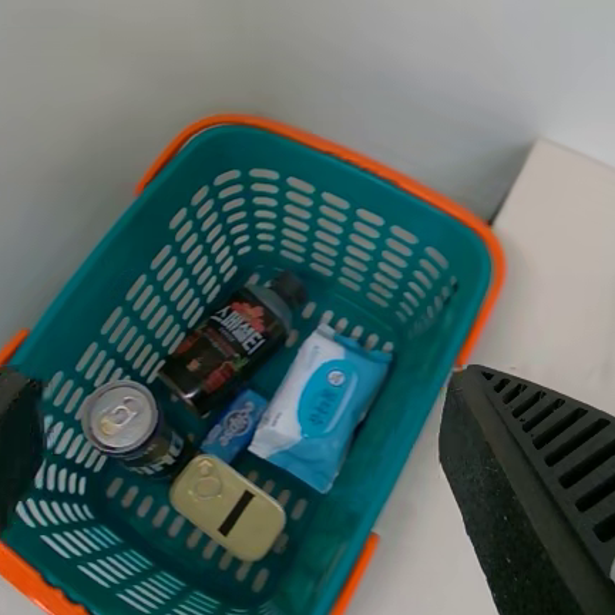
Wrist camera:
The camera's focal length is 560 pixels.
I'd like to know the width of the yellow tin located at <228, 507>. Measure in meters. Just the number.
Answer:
0.057
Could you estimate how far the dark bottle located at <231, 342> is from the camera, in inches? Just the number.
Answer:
20.2
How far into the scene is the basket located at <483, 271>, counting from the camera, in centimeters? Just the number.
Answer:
39.8
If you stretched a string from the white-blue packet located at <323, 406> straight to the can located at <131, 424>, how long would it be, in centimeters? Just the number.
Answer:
18.1
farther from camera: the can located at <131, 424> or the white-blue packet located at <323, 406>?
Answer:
white-blue packet
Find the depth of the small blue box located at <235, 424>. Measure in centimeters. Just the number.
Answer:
52.9
